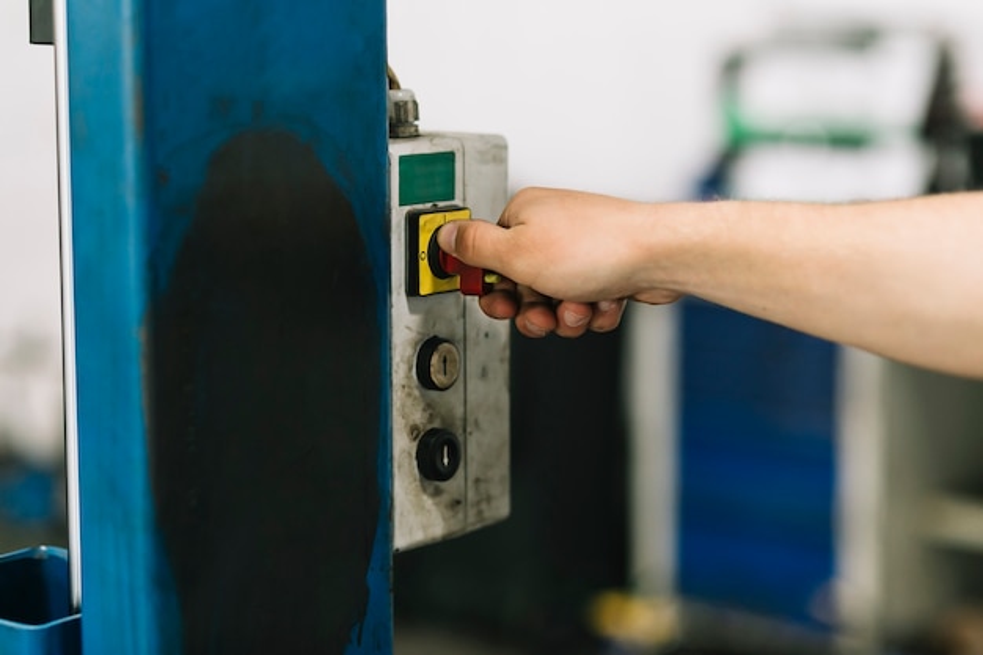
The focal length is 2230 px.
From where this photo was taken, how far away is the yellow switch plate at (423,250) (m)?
1.62

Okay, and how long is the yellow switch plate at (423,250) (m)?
0.06

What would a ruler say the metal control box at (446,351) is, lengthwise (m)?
0.30

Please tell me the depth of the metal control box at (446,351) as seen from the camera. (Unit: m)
1.66

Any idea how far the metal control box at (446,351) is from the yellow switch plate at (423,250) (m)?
0.09

